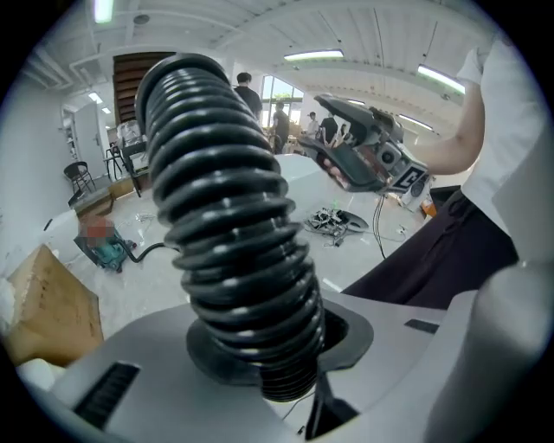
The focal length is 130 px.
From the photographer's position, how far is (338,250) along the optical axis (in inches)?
51.38

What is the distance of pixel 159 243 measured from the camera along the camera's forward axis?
1.017m

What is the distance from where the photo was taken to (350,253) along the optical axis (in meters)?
1.294

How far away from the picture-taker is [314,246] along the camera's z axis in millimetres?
1324

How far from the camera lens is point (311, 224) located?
1.540 meters

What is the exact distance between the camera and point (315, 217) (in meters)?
1.587

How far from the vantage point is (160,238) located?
1069 millimetres

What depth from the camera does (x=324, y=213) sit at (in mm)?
1585

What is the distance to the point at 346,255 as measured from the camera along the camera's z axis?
4.138ft
